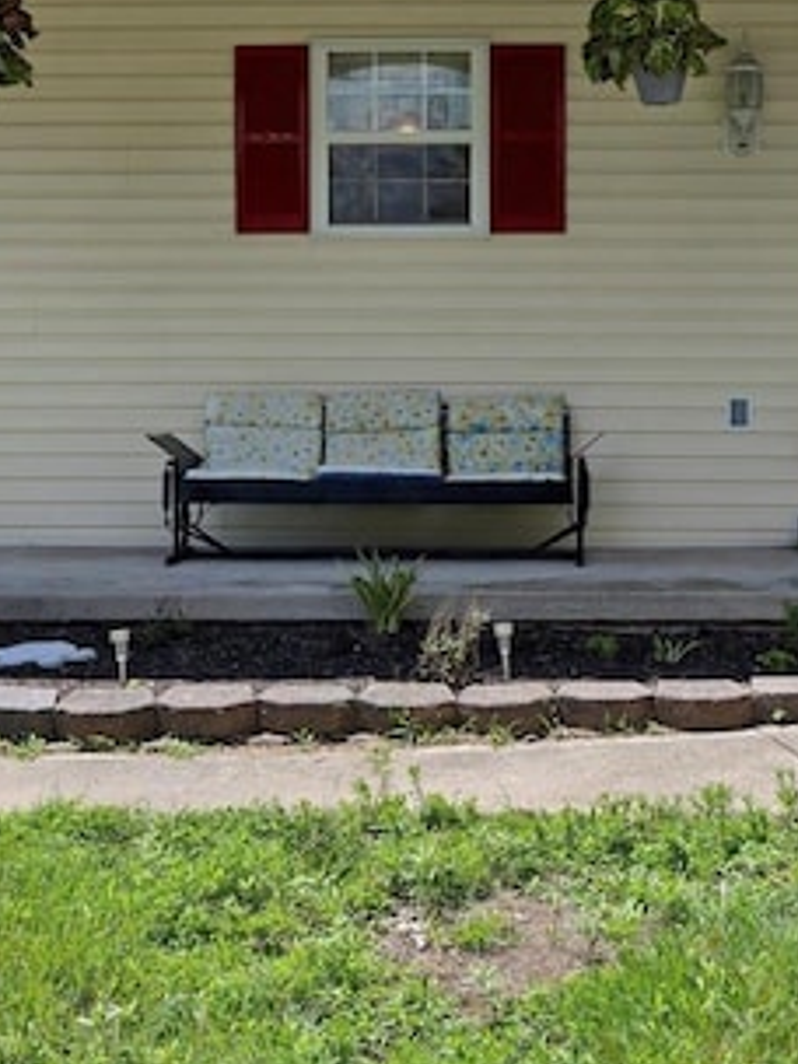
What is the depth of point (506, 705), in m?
4.969
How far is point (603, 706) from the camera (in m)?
5.000
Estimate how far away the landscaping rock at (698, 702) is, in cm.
500.8
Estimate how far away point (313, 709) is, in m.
4.969
